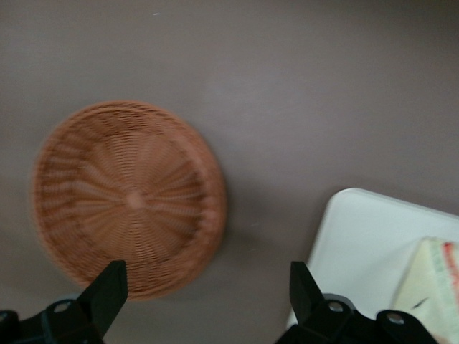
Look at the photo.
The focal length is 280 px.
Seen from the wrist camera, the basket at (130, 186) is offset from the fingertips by 14.7 cm left.
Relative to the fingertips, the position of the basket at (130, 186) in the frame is higher.
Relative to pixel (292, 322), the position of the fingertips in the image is higher.
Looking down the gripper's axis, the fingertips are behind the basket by 28.1 cm.
